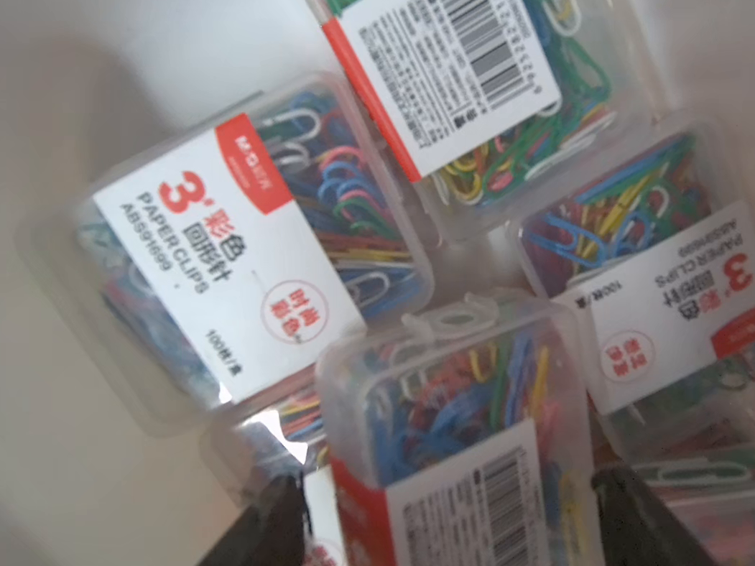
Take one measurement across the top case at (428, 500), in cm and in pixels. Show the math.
Actual size ~ 5.2 cm
Endpoints: (336, 513), (591, 478)
Size in the image = sqrt((591 - 336)**2 + (513 - 478)**2) = 257 px
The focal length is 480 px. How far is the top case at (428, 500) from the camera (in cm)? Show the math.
Depth = focal length * actual size / size in the image = 480 * 5.2 / 257 = 9.7 cm
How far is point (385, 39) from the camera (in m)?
0.094
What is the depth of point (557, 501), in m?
0.097
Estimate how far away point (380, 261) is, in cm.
10.7
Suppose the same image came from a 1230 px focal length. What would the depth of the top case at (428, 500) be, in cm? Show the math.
Depth = focal length * actual size / size in the image = 1230 * 5.2 / 257 = 24.9 cm
